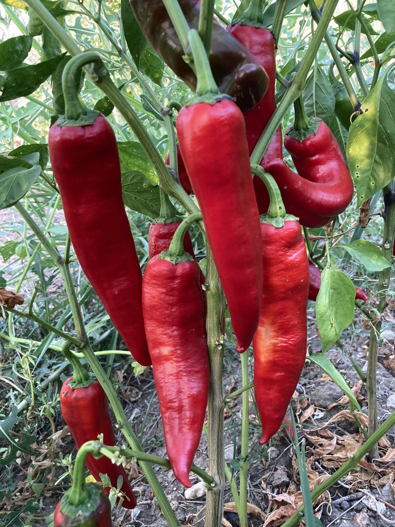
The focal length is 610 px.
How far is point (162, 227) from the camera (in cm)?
48.9
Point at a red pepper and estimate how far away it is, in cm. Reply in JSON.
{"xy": [226, 198], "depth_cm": 36.0}
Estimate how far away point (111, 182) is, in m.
0.444
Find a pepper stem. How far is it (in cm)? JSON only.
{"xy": [70, 84], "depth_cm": 39.3}
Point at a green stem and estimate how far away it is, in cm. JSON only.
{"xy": [157, 461], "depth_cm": 43.8}
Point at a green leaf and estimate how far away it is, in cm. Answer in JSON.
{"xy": [334, 305], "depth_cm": 46.6}
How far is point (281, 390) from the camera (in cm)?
46.1
